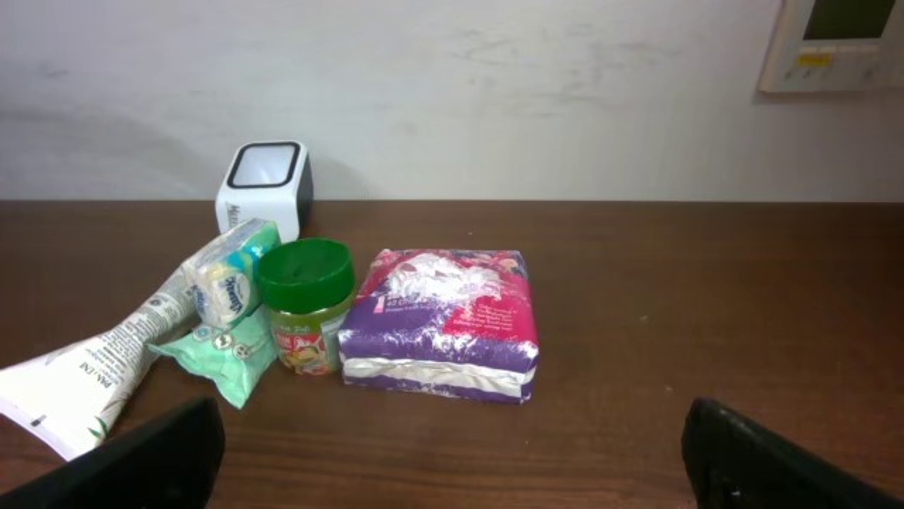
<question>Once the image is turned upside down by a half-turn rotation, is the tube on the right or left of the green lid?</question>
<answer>Right</answer>
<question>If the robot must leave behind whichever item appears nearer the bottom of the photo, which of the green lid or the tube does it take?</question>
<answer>The green lid</answer>
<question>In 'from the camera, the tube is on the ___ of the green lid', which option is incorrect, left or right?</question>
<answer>Right</answer>
